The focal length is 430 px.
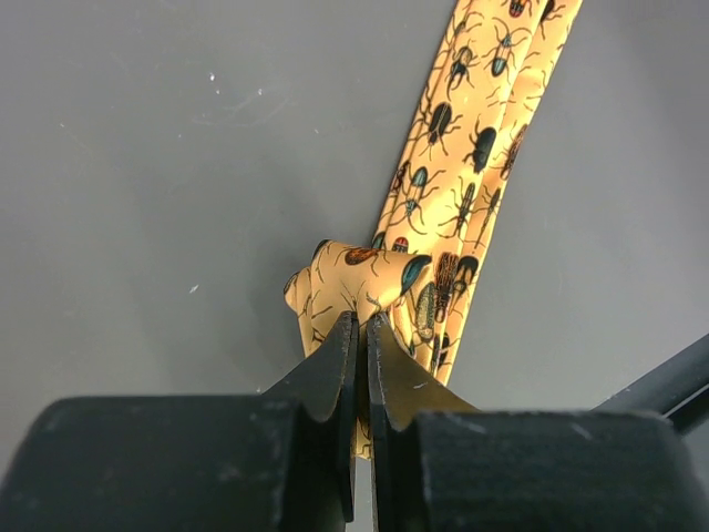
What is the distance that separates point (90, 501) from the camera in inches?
1.17

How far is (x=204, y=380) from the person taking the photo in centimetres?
18.1

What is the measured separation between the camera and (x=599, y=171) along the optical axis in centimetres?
23.7

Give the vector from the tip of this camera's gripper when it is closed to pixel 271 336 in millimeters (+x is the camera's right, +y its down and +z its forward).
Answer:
(-40, 11, 40)

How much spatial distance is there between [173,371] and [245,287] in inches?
1.78

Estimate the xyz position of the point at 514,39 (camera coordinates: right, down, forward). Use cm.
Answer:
(7.8, -11.4, 21.5)

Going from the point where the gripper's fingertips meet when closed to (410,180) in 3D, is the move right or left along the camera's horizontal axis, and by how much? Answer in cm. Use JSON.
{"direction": "right", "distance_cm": 2.3}

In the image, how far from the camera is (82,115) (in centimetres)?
17.6

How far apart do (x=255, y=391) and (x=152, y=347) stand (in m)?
0.05

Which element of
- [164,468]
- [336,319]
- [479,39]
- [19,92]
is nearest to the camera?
[164,468]

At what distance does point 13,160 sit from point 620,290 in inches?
11.54

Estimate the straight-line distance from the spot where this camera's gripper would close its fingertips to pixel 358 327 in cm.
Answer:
2.0

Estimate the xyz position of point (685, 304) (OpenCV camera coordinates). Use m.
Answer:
(0.187, 0.022, 0.246)

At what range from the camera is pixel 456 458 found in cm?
3.1

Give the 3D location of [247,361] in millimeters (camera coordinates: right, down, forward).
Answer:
(-49, 41, 186)

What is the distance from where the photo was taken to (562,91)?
0.767 feet

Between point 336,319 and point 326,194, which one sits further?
point 326,194

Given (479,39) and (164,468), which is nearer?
(164,468)

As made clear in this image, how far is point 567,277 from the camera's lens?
0.23m

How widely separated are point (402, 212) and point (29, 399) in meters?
0.17

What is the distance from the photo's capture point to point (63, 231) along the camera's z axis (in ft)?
0.56

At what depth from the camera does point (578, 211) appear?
0.23m

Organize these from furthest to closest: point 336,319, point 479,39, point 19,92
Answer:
point 479,39 > point 19,92 > point 336,319

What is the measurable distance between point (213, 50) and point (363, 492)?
0.21 m

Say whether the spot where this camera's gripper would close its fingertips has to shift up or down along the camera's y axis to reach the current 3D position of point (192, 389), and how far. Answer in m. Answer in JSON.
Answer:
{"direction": "down", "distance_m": 0.032}

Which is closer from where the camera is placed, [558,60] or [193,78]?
[193,78]

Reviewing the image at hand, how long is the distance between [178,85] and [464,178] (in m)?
0.14
